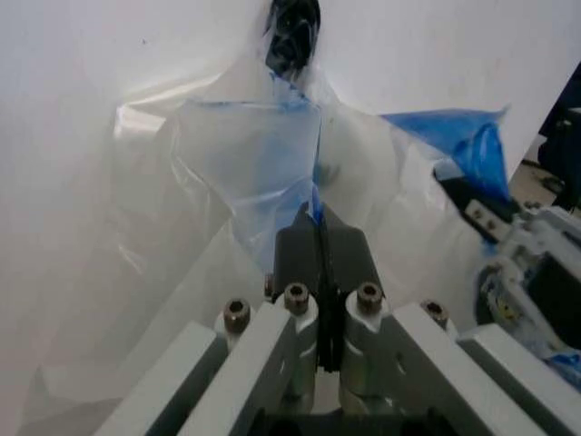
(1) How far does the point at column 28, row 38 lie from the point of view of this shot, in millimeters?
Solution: 218
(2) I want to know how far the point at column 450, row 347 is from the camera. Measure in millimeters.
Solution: 65
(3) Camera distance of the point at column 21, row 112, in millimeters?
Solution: 235
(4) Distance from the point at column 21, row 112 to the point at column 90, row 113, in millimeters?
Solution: 47
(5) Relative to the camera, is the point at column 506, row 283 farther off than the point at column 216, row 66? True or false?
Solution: False
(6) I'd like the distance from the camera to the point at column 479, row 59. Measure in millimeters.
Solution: 398
